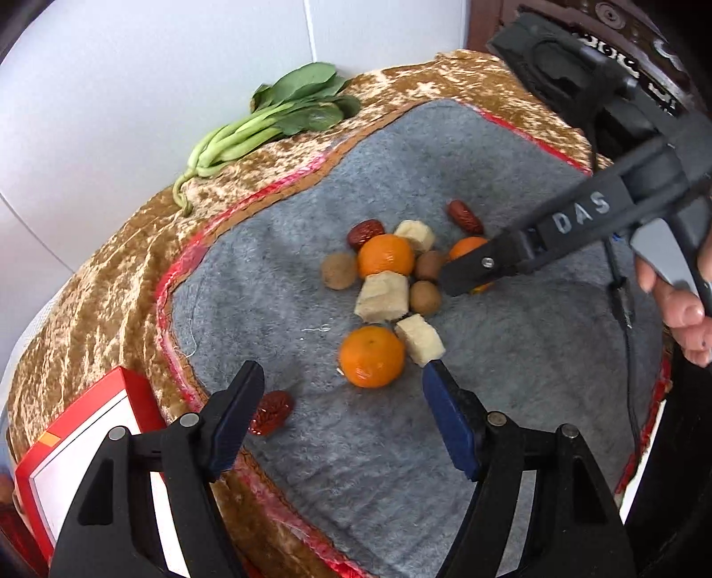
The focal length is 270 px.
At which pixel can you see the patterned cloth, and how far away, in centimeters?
[111, 275], 18.7 centimeters

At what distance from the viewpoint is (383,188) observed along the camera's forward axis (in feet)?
0.67

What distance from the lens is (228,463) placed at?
64mm

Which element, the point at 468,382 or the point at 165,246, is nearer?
the point at 468,382

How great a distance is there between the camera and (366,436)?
13.0cm

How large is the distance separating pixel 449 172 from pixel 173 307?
0.802ft

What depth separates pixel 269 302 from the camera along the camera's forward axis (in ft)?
0.55

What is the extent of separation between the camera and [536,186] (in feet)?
0.66

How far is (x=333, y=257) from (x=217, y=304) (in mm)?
79

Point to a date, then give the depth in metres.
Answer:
[271,412], 0.131 metres

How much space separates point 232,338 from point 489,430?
5.63 inches

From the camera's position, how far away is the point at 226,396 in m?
0.08

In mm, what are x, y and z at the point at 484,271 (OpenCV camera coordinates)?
(70, -10, 121)

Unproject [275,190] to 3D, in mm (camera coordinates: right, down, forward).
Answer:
(-55, -82, 207)

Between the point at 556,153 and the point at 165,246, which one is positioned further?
the point at 556,153

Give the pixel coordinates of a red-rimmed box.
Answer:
[85, 462]

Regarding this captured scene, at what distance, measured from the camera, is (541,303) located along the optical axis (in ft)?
0.48

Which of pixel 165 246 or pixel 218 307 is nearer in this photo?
pixel 218 307

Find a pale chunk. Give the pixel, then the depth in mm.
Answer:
[419,340], 143 mm

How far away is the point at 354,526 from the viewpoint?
10.0 cm

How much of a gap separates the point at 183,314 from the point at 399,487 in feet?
0.54
